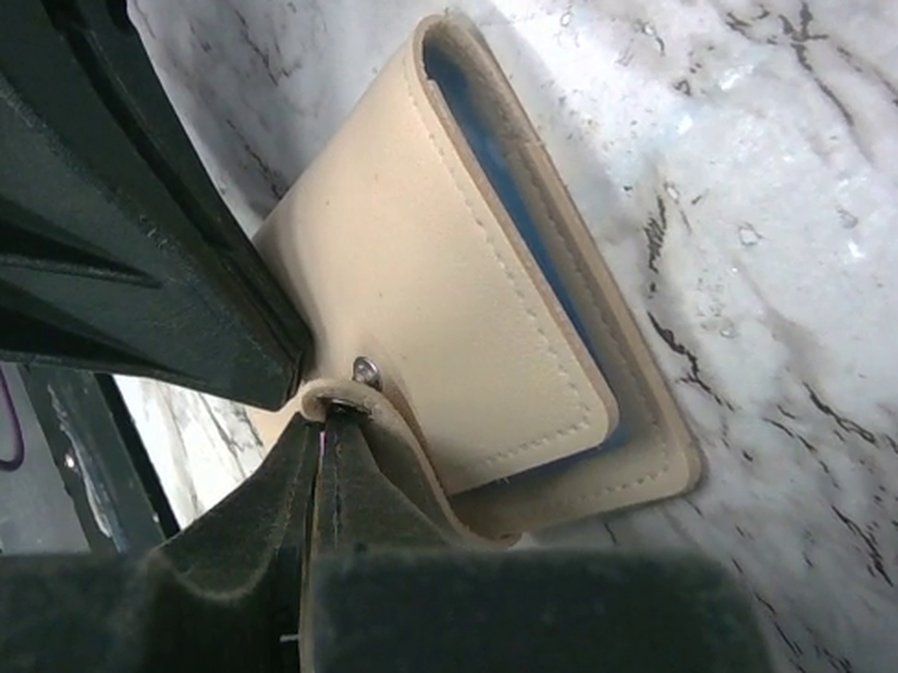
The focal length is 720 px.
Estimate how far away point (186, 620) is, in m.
0.043
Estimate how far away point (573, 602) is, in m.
0.032
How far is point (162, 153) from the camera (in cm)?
13.7
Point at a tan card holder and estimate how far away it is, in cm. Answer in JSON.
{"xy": [433, 250], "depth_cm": 11.5}
